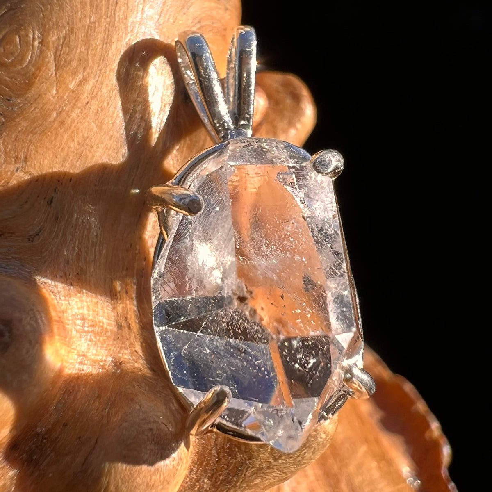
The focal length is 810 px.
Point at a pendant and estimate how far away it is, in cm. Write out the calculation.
Pixel: (253, 272)
Opposite edges: (200, 36), (280, 449)
Size in the image = √((280 - 200)² + (449 - 36)²) = 421 px
True size ≈ 2.2 cm
Distance = focal length · true size / size in the image = 810 · 2.2 / 421 = 4.2 cm
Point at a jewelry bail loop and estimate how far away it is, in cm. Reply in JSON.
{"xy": [211, 85], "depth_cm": 4.5}
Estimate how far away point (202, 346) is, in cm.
4.1
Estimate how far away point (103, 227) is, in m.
0.044
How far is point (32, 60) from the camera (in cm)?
4.1
